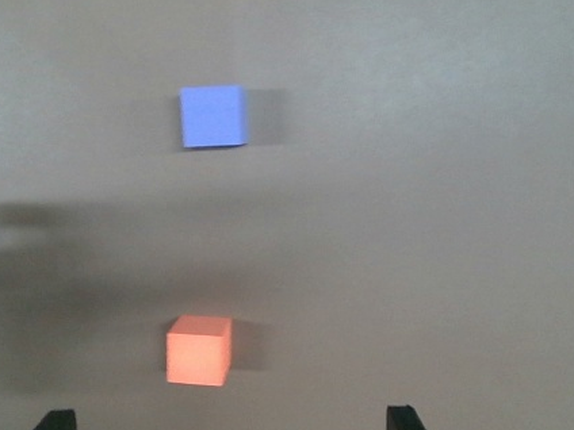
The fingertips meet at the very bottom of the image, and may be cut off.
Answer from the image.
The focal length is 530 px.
Where do I need to move, side to side and up and down, to be pointing at the blue block at [214, 108] (inches)? Tell me briefly.
You'd go 1.5 in left and 5.3 in up.

Is the orange block at [199, 338] to your left, gripper-wise?
yes

What is the distance between the camera and the blue block at [214, 108] (inches)? Tell me briefly.
It's about 20.8 in away.

